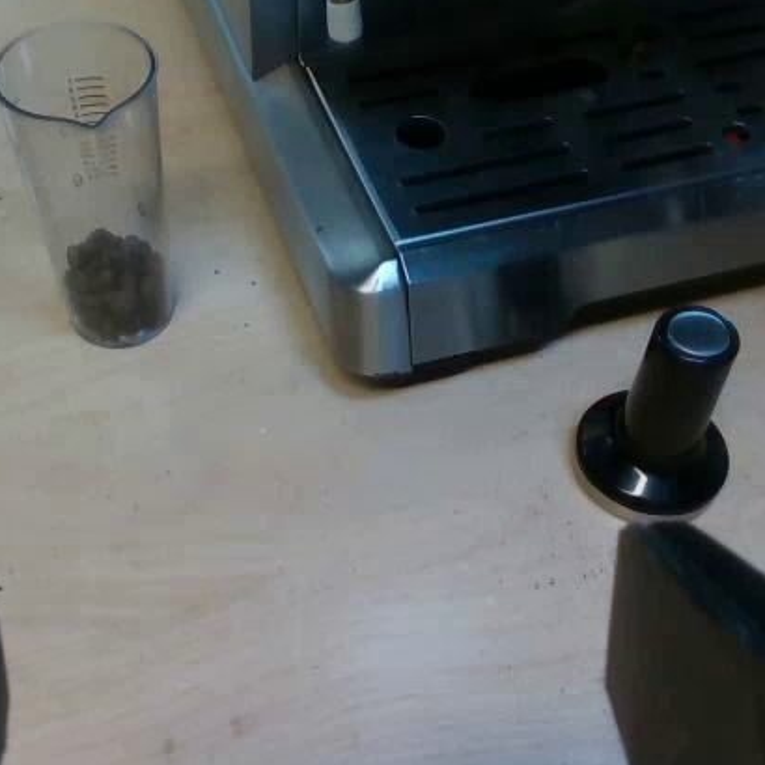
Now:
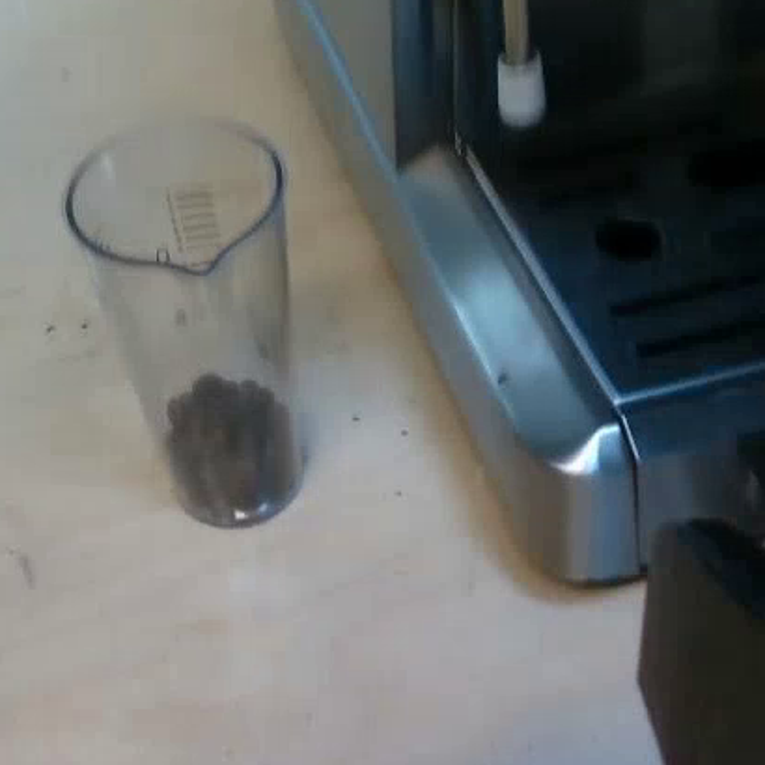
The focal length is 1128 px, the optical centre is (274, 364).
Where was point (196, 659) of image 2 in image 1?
[86, 437]
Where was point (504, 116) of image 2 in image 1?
[331, 41]
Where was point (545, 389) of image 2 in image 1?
[349, 236]
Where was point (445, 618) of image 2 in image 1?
[274, 410]
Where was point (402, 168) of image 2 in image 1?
[257, 79]
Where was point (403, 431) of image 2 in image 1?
[253, 283]
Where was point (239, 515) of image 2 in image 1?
[122, 339]
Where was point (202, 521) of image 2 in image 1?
[93, 343]
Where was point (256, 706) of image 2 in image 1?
[130, 467]
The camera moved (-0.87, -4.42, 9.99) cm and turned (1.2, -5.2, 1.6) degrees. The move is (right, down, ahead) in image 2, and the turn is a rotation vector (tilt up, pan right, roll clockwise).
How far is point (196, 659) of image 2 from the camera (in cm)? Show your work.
In image 1: (86, 437)
Lens distortion: small
Without the rotation = (86, 437) rotated by (-1.2, 5.2, -1.6) degrees = (192, 464)
Shift in y = 464 - 659 = -195 px
Pixels from centre = 464 - 364 = 100 px
Depth = (focal length * move down - pixels from centre * move ahead) / shift = (1128 * (-4.42) - 100 * 9.99) / (-195) = (-4985.76 - 999) / (-195) = -5984.76 / (-195) = 30.7 cm
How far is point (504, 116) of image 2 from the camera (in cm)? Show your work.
In image 1: (331, 41)
Lens distortion: small
Without the rotation = (331, 41) rotated by (-1.2, 5.2, -1.6) degrees = (425, 61)
Shift in x = 425 - 504 = -79 px
Pixels from centre = 425 - 274 = 151 px
Depth = (focal length * move right - pixels from centre * move ahead) / shift = (1128 * (-0.87) - 151 * 9.99) / (-79) = (-981.36 - 1508.49) / (-79) = -2489.85 / (-79) = 31.5 cm
